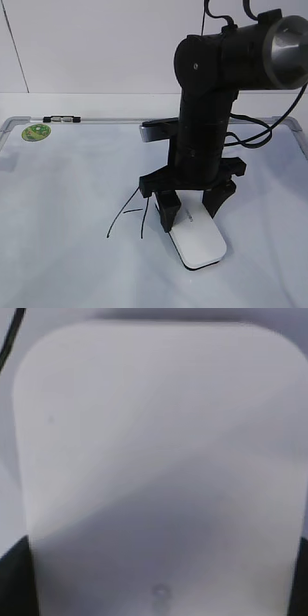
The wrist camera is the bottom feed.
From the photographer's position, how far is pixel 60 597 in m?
0.111

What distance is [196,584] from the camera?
0.107m

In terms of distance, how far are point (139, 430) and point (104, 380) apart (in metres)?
0.013

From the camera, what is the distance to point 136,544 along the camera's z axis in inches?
4.11

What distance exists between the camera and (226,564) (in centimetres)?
10.5

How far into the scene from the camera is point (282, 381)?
92mm

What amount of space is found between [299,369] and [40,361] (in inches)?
2.03

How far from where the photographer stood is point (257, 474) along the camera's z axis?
0.321 ft

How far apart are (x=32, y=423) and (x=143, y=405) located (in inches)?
0.93

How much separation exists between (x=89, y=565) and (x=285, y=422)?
0.179ft

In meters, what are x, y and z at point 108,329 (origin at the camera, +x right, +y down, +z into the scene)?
(-0.009, -0.026, 0.090)

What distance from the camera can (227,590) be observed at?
10.8 cm

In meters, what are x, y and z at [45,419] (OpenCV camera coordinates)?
(-0.023, -0.009, 0.096)

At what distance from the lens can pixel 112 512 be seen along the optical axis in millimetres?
102

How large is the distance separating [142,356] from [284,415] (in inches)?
1.23

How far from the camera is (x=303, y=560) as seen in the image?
101mm

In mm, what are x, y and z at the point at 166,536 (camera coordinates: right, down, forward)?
(3, 17, 103)

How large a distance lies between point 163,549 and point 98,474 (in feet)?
0.076
